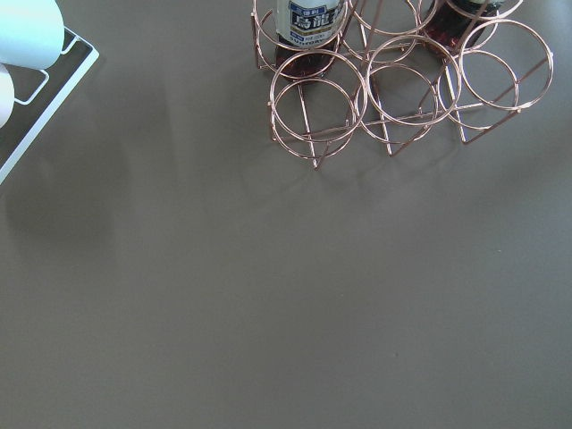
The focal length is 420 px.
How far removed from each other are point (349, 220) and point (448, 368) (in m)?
0.197

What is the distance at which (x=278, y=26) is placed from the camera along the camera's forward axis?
37.4cm

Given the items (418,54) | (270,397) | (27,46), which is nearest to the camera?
(27,46)

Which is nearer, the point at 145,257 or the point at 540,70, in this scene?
the point at 145,257

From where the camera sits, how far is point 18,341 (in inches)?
17.83

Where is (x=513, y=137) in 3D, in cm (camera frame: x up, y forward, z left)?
(9.5, 49.2, -26.9)

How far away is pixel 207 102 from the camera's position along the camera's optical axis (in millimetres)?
487

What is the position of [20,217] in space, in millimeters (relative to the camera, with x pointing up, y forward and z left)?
(-1, 467, 300)

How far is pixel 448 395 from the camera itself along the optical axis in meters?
0.459

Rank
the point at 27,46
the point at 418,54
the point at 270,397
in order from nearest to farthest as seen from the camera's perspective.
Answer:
the point at 27,46 → the point at 270,397 → the point at 418,54

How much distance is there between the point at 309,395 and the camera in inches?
17.90

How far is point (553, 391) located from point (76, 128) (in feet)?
2.028

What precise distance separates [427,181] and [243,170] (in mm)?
214

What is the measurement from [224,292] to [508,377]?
0.331 meters

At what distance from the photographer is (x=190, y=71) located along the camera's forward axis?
1.608 feet

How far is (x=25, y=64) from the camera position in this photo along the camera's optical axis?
39.5cm

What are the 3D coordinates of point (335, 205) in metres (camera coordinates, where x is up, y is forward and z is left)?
(0.014, 0.478, -0.056)

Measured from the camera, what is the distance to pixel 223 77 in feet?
1.609

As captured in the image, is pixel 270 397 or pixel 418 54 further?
pixel 418 54

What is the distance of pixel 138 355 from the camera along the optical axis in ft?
1.492

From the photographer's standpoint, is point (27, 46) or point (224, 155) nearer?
point (27, 46)

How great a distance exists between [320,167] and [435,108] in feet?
0.453

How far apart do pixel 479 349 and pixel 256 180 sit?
315 millimetres
